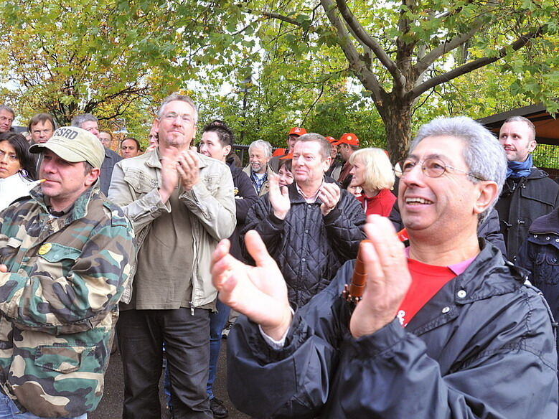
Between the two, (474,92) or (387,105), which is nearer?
(387,105)

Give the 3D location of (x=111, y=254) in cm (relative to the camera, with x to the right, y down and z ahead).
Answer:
(-79, 21, 260)

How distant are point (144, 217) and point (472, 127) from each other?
2122 millimetres

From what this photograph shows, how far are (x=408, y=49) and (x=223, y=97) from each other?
22.5ft

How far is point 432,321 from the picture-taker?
161 centimetres

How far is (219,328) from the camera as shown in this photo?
4.57 metres

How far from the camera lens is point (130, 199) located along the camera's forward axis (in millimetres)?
3640

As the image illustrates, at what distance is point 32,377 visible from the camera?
97.5 inches

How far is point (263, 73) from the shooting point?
35.5 ft

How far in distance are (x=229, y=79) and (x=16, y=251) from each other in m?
9.78

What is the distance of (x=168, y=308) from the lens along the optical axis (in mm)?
3507

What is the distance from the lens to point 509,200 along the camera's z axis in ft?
14.1

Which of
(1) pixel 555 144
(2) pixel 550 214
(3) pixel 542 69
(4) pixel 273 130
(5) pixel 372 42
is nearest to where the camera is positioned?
(2) pixel 550 214

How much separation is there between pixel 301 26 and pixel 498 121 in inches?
179

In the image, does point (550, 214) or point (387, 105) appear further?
point (387, 105)

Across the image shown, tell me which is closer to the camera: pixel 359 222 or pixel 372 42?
pixel 359 222

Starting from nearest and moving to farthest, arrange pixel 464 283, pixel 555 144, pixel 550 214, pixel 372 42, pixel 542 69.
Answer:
1. pixel 464 283
2. pixel 550 214
3. pixel 542 69
4. pixel 372 42
5. pixel 555 144

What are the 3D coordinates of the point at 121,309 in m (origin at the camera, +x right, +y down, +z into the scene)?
(-1.03, 0.65, 3.59)

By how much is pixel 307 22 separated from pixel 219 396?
5.82m

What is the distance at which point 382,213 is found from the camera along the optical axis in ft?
14.7

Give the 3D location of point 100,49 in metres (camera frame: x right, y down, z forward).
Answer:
(-2.99, -2.68, 9.25)

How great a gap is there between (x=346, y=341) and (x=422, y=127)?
96cm

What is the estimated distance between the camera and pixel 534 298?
165 cm
